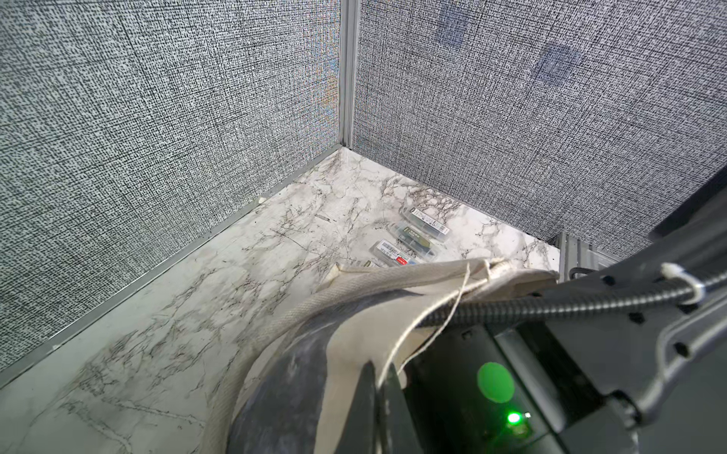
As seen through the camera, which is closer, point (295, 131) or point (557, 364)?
point (557, 364)

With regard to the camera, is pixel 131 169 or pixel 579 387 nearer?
pixel 579 387

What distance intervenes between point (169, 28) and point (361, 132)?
0.567m

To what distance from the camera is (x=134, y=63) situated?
14.57 inches

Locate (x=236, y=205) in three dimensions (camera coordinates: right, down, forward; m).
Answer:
(-0.327, -0.056, 0.628)

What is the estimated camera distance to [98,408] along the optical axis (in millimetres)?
342

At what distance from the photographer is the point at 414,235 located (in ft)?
2.031

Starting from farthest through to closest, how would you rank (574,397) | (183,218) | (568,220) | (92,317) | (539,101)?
(568,220), (539,101), (183,218), (92,317), (574,397)

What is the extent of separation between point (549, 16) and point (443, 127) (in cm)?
29.4

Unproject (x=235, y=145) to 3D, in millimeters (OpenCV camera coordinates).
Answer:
(-299, -178, 568)

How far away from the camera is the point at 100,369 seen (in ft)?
1.216

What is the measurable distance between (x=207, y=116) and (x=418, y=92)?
0.526 meters

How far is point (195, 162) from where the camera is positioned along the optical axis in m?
0.507

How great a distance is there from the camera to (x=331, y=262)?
537 mm

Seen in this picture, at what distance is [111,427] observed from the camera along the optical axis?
1.087 feet

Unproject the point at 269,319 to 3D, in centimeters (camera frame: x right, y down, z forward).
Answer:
(-17.4, 14.8, 44.7)

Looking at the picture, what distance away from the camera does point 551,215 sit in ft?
2.328

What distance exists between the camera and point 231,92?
1.682 feet

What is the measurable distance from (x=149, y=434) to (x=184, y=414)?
0.040 meters

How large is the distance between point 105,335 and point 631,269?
63.1cm

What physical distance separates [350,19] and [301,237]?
56.8 cm

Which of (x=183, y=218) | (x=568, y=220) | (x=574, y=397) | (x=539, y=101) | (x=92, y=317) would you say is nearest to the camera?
(x=574, y=397)

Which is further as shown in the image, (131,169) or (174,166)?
(174,166)
